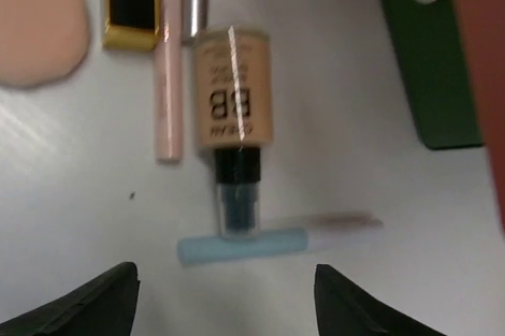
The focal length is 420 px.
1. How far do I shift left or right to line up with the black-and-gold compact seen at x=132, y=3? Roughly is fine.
left by 4 centimetres
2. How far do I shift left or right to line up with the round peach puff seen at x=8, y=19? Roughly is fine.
left by 9 centimetres
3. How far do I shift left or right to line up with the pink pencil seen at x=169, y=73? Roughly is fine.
left by 3 centimetres
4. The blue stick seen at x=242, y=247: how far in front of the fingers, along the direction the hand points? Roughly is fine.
~5 centimetres
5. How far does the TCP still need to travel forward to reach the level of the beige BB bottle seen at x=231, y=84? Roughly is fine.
~8 centimetres
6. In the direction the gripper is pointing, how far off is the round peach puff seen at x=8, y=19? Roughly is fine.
~9 centimetres
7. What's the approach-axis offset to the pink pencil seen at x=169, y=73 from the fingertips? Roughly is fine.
~10 centimetres
